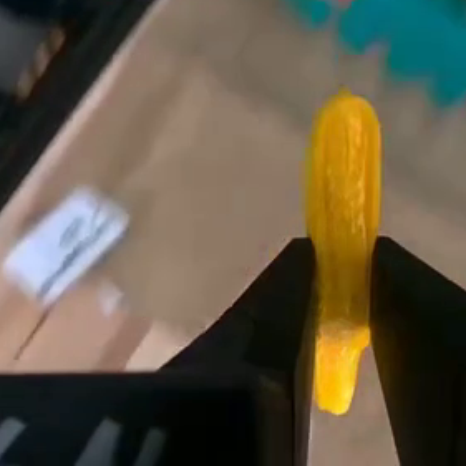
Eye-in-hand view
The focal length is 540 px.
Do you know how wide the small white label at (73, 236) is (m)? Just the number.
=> 0.032
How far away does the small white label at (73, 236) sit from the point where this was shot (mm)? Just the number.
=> 255
